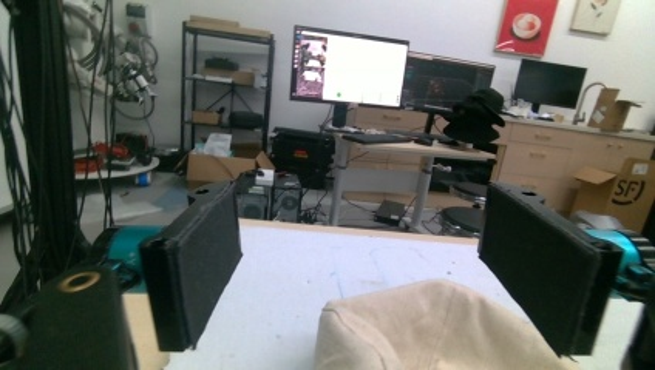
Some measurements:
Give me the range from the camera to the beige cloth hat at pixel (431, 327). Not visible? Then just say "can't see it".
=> 0.25 m
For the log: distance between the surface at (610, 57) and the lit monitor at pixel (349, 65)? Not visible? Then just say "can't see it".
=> 3.29 m
